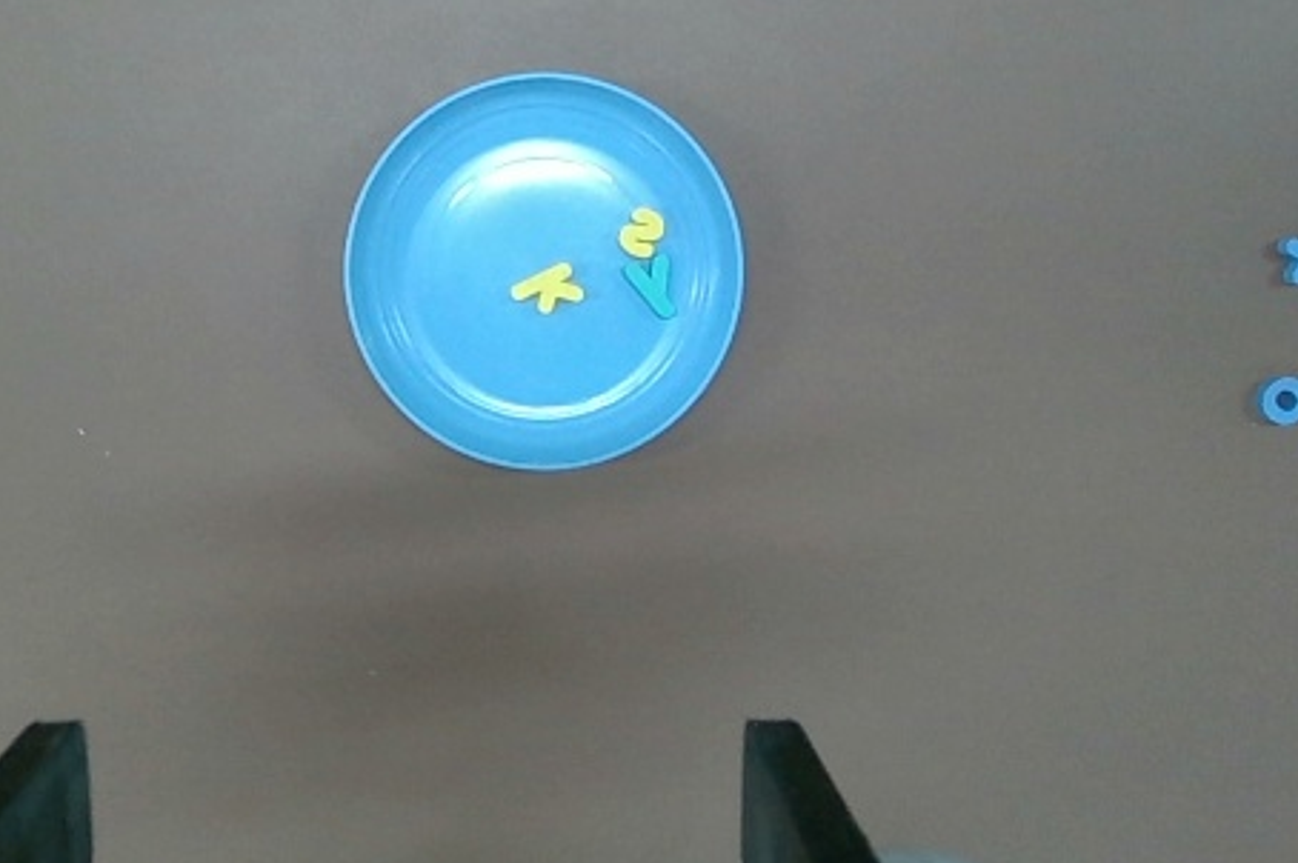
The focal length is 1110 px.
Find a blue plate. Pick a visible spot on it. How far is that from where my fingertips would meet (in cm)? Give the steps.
Where the fingertips would meet: at (419, 745), depth ~ 16.4 cm
Blue plate: at (547, 230), depth ~ 56.3 cm
Ahead = object depth - fingertip depth = 56.3 - 16.4 = 39.9 cm
Right of the fingertips ~ 4.0 cm
Down from the fingertips ~ -11.1 cm
Straight-line distance = sqrt(ahead**2 + right**2 + down**2) = sqrt(39.9**2 + 4.0**2 + (-11.1)**2) = 41.6 cm
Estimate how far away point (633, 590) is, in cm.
58.9
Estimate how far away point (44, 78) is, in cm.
56.7
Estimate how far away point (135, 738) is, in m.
0.600
